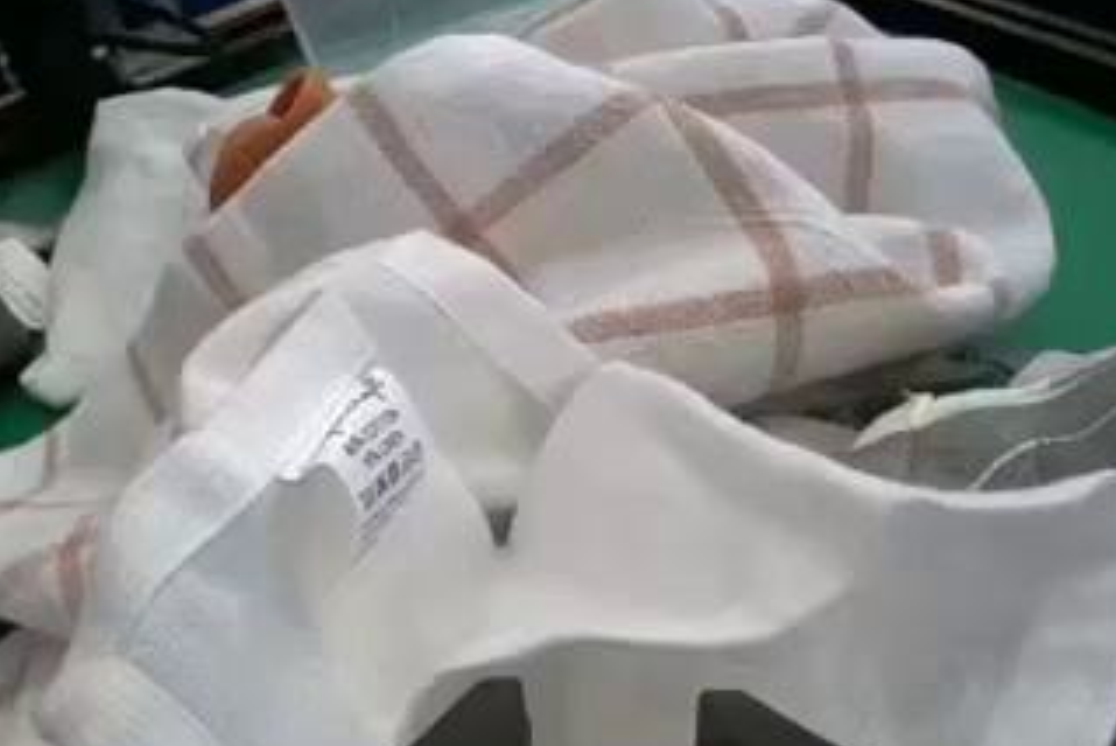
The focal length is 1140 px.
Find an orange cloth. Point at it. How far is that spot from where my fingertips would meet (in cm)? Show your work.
Where the fingertips would meet: at (622, 731), depth ≈ 10.9 cm
Orange cloth: at (260, 138), depth ≈ 28.0 cm
Forward = object depth - fingertip depth = 28.0 - 10.9 = 17.1 cm
Right of the fingertips ≈ -7.3 cm
Down from the fingertips ≈ -11.7 cm
Total distance = sqrt(forward^2 + right^2 + down^2) = sqrt(17.1^2 + (-7.3)^2 + (-11.7)^2) = 22.0 cm
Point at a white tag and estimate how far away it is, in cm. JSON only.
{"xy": [5, 267], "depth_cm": 51.9}
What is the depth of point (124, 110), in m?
0.626
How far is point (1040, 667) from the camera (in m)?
0.147
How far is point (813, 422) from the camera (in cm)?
25.8
